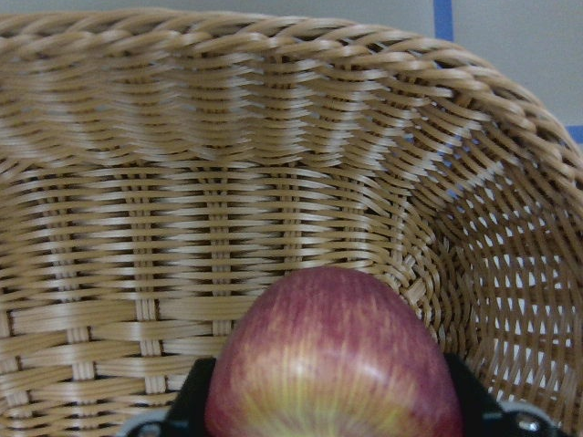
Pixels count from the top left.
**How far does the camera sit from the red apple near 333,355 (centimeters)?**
Approx. 11.3 cm.

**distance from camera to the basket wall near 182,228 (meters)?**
Approx. 0.192 m.

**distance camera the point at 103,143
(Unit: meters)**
Approx. 0.178 m.

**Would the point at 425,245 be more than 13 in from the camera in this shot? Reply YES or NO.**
NO.

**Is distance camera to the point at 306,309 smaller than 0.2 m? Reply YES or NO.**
YES.

